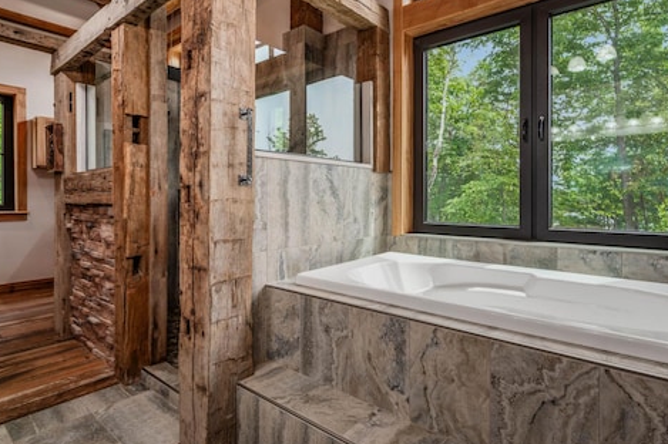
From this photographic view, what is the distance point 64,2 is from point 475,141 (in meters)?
3.89

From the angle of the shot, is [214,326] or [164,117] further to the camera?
[164,117]

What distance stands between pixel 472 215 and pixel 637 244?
2.83 ft

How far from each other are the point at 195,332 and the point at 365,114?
1646mm

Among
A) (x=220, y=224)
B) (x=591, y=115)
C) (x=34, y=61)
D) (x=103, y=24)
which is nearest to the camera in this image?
(x=220, y=224)

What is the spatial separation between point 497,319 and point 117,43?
2.33 m

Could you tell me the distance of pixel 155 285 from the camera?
7.58 feet

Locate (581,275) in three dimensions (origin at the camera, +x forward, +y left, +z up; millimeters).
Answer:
(1800, -1219, -260)

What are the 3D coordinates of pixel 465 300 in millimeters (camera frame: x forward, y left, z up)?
(2054, -717, -424)

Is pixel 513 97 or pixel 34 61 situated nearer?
pixel 513 97

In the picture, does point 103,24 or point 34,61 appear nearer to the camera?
point 103,24

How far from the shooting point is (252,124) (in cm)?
164

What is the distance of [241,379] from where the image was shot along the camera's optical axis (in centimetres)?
165

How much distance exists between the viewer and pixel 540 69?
78.8 inches

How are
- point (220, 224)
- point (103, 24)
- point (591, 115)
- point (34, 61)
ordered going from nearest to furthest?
point (220, 224) → point (591, 115) → point (103, 24) → point (34, 61)

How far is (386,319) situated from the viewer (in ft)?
4.34

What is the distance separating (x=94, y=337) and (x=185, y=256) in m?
1.39

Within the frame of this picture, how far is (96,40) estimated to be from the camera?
7.74 ft

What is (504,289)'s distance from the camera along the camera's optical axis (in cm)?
198

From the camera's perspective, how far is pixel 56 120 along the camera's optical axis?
9.65 ft

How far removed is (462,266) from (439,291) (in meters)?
0.19

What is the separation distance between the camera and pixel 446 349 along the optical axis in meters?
1.17

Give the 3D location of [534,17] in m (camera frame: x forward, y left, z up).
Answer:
(1.99, -1.13, 1.15)
